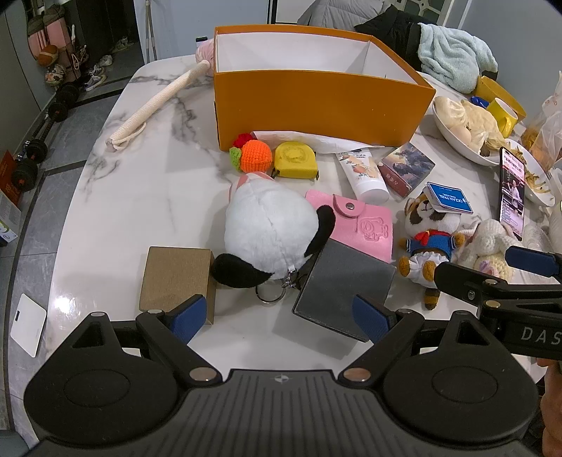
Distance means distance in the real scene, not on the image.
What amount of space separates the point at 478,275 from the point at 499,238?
0.186 meters

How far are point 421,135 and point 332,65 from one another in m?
0.217

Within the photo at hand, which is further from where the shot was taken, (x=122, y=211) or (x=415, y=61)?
(x=415, y=61)

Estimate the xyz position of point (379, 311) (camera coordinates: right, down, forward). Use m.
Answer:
(0.044, 0.034, 0.109)

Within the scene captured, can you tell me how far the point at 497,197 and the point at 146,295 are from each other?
0.549m

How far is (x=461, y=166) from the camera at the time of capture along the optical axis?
1.246 ft

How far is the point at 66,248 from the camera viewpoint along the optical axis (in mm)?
245

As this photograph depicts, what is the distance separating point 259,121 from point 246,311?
215 millimetres

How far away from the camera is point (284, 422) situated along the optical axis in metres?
0.045

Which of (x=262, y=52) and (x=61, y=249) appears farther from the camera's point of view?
(x=262, y=52)

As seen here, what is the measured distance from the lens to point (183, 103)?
1.269ft

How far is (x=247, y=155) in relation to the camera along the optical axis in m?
0.286

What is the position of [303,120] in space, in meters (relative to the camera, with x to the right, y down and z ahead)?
(0.028, -0.142, 0.304)

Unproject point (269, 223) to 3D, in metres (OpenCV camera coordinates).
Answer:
(-0.009, -0.009, 0.197)

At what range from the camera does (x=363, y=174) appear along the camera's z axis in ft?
0.976

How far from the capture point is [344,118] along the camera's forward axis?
30.9cm

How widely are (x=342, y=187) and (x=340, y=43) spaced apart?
12.22 inches

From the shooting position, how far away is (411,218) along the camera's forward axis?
272mm

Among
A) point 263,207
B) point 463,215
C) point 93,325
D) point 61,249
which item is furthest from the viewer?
point 463,215

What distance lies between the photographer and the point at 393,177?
315 mm

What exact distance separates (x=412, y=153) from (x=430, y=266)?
201 millimetres

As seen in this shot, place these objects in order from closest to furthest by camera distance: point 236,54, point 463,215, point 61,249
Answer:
1. point 61,249
2. point 463,215
3. point 236,54

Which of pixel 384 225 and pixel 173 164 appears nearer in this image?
pixel 384 225
